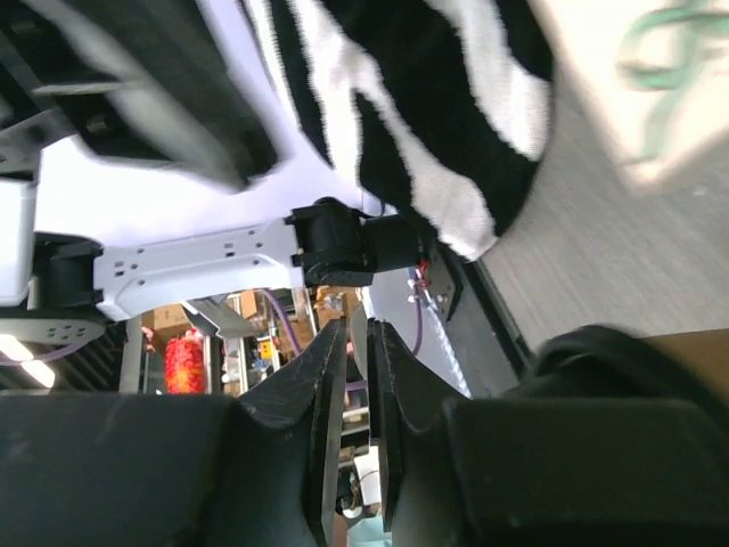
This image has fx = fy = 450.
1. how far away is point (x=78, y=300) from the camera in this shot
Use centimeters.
40.8 centimeters
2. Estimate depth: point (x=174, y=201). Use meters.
0.745 meters
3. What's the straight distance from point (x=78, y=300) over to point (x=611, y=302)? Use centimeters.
43.2 centimeters
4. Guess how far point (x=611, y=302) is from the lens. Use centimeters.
23.2 centimeters
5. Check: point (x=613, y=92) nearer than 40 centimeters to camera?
yep
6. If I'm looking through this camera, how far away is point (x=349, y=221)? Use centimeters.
47.1 centimeters
